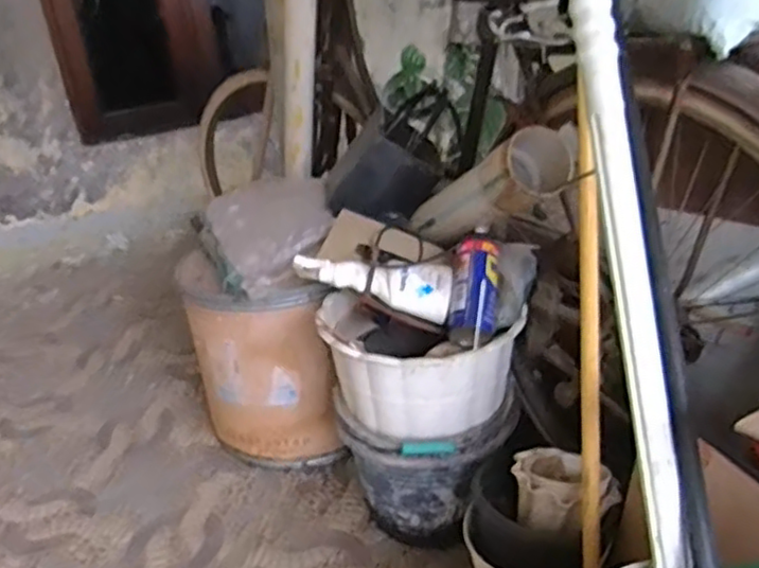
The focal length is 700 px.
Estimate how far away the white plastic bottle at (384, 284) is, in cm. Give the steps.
Opposite edges: (294, 257), (449, 308)
True span: about 25.3 cm
Span in the image = sqrt((449 - 294)^2 + (308 - 257)^2) = 163 px
Depth = focal length * true span / span in the image = 700 * 25.3 / 163 = 108.7 cm
